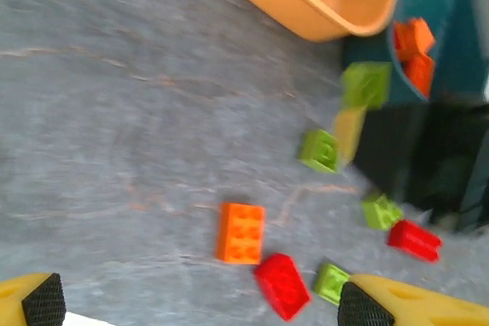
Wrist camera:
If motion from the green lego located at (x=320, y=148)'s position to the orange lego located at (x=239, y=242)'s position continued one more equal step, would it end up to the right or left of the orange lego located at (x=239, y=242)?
left
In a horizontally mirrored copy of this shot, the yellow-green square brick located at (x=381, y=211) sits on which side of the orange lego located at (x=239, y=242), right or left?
left
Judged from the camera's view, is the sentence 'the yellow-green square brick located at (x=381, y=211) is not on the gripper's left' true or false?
true
